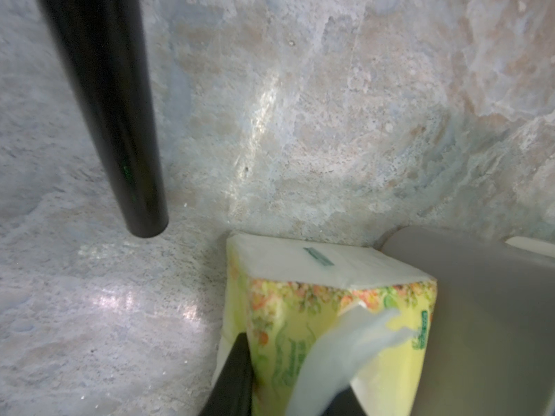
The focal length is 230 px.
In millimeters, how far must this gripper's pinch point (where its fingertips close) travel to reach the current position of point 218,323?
44

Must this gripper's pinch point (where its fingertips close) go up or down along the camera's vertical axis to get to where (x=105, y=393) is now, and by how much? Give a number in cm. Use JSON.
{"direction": "down", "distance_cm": 3.1}

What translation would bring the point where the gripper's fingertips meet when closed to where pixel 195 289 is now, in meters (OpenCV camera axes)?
(-0.042, -0.015, 0.021)

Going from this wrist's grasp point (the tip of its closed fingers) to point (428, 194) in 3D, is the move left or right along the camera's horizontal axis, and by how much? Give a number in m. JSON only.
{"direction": "right", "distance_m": 0.099}

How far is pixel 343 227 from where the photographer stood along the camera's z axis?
13.7cm

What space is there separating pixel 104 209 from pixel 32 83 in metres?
0.05

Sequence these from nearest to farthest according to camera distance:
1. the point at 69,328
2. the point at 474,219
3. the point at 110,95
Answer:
the point at 110,95
the point at 69,328
the point at 474,219

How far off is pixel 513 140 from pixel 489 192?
3.9 centimetres

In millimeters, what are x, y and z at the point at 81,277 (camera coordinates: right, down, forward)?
(-82, 27, 99)

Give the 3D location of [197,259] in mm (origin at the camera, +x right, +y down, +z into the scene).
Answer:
(-38, 23, 113)

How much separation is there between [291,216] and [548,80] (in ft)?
0.71

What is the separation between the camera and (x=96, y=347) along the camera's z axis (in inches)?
4.16

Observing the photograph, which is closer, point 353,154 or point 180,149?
point 180,149

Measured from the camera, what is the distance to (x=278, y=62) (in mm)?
108

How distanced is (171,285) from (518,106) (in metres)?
0.25

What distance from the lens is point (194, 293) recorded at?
4.55 inches

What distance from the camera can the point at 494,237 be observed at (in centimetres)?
18.7

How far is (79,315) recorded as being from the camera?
0.332 feet

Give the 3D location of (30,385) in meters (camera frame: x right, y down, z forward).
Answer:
(-0.106, 0.072, 0.100)

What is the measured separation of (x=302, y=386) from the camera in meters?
0.06

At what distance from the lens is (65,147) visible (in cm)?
8.9

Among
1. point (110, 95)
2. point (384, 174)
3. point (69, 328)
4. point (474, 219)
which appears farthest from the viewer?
point (474, 219)

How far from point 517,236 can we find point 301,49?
23.2cm

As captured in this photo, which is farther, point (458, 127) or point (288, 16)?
point (458, 127)

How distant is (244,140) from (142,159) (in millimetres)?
52

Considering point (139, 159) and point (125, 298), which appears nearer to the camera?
point (139, 159)

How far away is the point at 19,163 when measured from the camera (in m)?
0.09
